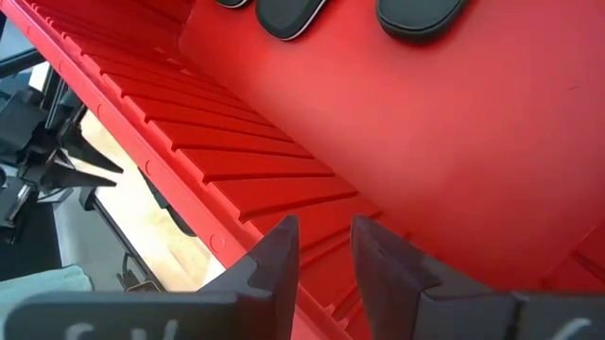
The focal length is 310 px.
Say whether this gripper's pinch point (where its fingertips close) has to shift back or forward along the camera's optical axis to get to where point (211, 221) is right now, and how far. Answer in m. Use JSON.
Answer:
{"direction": "forward", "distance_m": 0.040}

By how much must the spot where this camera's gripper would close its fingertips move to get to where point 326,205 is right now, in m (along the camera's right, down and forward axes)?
(0.009, 0.006, 0.116)

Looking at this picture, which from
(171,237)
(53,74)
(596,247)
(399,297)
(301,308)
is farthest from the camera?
(53,74)

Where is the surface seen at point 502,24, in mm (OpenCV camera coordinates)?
(169, -124, 252)

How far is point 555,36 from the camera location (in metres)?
0.236

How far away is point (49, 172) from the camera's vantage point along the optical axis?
1.180ft

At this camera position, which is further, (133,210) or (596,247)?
(133,210)

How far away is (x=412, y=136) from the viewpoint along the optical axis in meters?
0.289

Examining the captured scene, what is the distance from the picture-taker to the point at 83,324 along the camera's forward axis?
0.115ft

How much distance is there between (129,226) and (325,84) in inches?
16.23

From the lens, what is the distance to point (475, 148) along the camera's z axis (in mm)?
263

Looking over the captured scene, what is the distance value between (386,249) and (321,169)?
0.755ft

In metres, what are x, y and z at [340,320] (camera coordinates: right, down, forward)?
(0.017, 0.062, 0.128)

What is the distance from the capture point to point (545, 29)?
23.8 cm

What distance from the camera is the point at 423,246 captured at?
11.08 inches

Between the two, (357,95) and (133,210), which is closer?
(357,95)

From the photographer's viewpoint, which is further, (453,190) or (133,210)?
(133,210)

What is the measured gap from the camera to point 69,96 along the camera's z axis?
374mm

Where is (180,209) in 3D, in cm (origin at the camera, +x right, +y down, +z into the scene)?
(-6.3, 1.9, 16.0)

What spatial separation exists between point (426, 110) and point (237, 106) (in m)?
0.196

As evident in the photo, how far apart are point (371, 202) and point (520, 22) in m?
0.196

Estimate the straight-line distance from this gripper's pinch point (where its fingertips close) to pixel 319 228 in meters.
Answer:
0.080

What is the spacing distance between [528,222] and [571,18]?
0.159 m

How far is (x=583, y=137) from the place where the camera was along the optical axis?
22.8cm

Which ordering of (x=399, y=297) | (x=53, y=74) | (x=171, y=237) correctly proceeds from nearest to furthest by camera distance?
(x=399, y=297)
(x=171, y=237)
(x=53, y=74)

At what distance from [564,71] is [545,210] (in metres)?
0.108

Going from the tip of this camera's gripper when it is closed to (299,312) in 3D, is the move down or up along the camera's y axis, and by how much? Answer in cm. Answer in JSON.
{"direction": "down", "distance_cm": 4.0}
